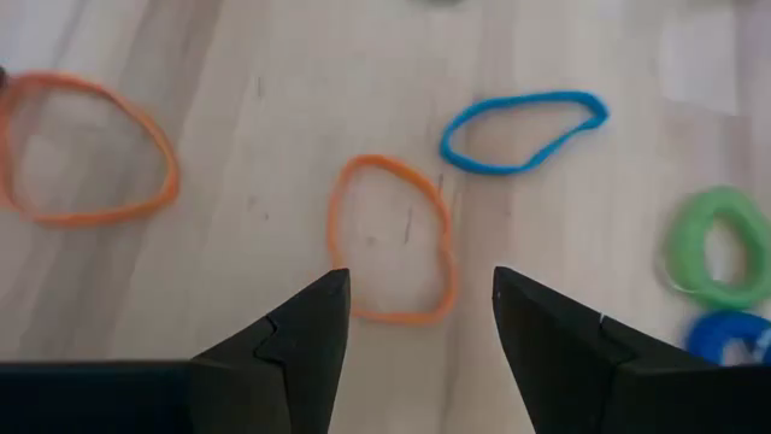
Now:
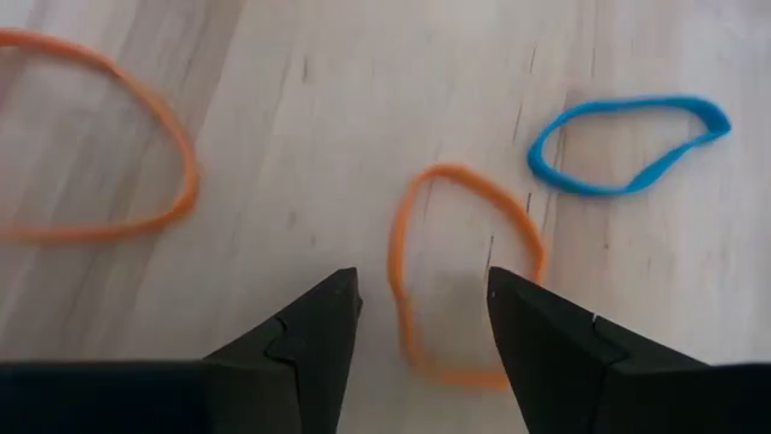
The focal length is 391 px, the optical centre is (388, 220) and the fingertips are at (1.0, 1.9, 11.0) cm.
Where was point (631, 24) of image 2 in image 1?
[526, 36]
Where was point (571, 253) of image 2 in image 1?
[477, 220]
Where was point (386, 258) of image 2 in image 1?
[325, 230]
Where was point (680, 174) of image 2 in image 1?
[569, 153]
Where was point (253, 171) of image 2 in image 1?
[220, 168]
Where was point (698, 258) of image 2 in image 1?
[584, 219]
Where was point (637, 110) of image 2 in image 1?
[532, 104]
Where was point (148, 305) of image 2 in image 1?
[140, 278]
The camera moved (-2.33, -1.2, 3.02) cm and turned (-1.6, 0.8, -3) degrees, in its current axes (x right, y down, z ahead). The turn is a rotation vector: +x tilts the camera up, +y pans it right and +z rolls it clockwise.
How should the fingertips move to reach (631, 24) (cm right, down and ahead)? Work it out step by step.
In image 1: (526, 36)
Lens distortion: small
Corrected for the turn = (526, 36) rotated by (1.6, -0.8, 3) degrees = (531, 31)
Shift in x = 531 − 631 = -100 px
Pixels from centre = 531 − 388 = 143 px
Depth = (focal length × move right − pixels from centre × move ahead) ÷ shift = (391 × (-2.33) − 143 × 3.02) ÷ (-100) = (-911.03 − 431.86) ÷ (-100) = -1342.89 ÷ (-100) = 13.4 cm
Right of the camera ≈ 8.5 cm
Down from the camera ≈ -6.8 cm
From the fingertips = (right, down, depth) − fingertips = (8.5, -6.8, 13.4) − (1.0, 1.9, 11.0) = (7.5, -8.7, 2.4) cm
Is that point where the fingertips would close? no
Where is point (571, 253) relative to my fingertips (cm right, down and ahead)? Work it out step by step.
In image 1: (477, 220)
Lens distortion: small
Corrected for the turn = (477, 220) rotated by (1.6, -0.8, 3) degrees = (471, 214)
Shift in x = 471 − 571 = -100 px
Pixels from centre = 471 − 388 = 83 px
Depth = (focal length × move right − pixels from centre × move ahead) ÷ shift = (391 × (-2.33) − 83 × 3.02) ÷ (-100) = (-911.03 − 250.66) ÷ (-100) = -1161.69 ÷ (-100) = 11.6 cm
Right of the camera = (x − centre x) × depth ÷ focal length = (571 − 388) × 11.6 ÷ 391 = 5.4 cm
Down from the camera = (y − centre y) × depth ÷ focal length = (253 − 220) × 11.6 ÷ 391 = 1.0 cm
From the fingertips = (right, down, depth) − fingertips = (5.4, 1.0, 11.6) − (1.0, 1.9, 11.0) = (4.4, -0.9, 0.6) cm
Is that point where the fingertips would close? maybe
